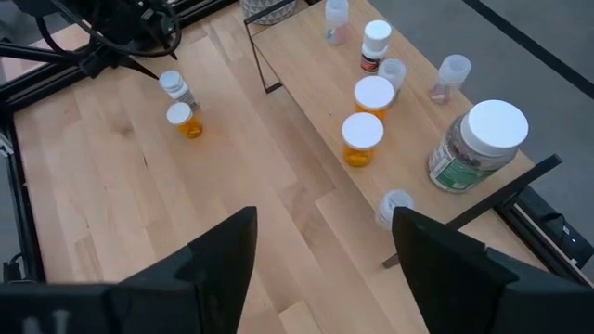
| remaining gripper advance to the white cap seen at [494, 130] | 16.9 centimetres |
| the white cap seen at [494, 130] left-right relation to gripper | Right |
